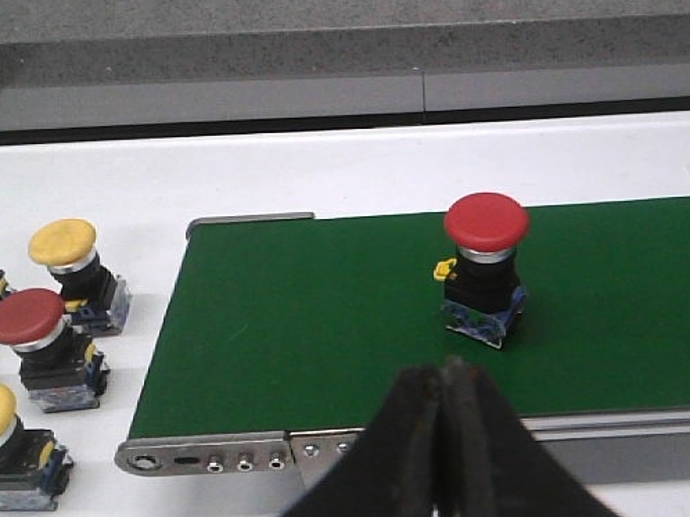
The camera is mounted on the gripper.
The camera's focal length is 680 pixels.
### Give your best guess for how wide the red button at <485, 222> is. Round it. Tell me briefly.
Around 0.04m, I'd say.

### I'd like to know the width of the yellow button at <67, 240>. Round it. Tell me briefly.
Something like 0.04m.

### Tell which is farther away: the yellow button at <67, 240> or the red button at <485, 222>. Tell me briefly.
The yellow button is more distant.

